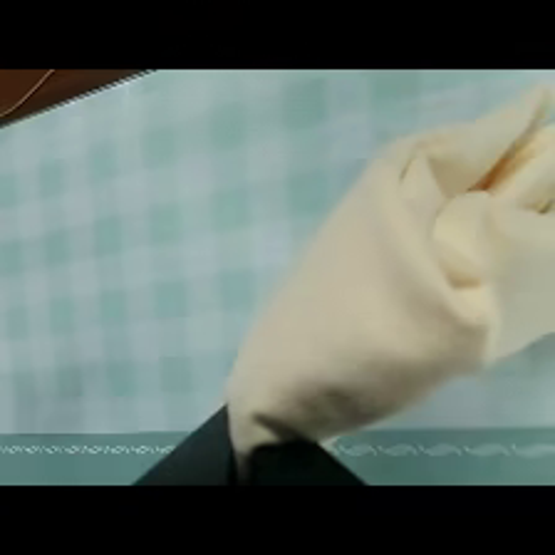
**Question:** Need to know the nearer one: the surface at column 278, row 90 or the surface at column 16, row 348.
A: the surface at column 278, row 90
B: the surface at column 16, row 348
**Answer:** A: the surface at column 278, row 90

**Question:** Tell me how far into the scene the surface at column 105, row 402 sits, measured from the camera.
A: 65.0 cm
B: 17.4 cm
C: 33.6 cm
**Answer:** A: 65.0 cm

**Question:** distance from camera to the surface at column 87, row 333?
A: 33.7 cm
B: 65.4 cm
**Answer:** B: 65.4 cm

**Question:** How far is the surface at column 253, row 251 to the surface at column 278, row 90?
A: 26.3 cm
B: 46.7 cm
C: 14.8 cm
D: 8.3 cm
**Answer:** C: 14.8 cm

